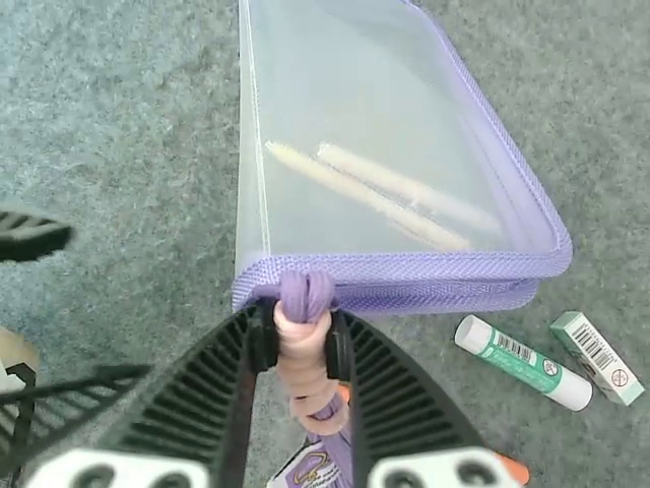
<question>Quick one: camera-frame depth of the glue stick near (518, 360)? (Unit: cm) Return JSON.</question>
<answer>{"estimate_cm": 26}</answer>
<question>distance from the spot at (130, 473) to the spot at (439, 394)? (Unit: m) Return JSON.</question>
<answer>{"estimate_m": 0.06}</answer>
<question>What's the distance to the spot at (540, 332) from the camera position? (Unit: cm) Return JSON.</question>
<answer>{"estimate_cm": 28}</answer>
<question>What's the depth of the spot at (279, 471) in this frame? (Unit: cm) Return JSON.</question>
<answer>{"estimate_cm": 26}</answer>
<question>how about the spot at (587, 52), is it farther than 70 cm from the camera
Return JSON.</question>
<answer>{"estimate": false}</answer>
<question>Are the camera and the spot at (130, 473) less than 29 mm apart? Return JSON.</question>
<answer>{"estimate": false}</answer>
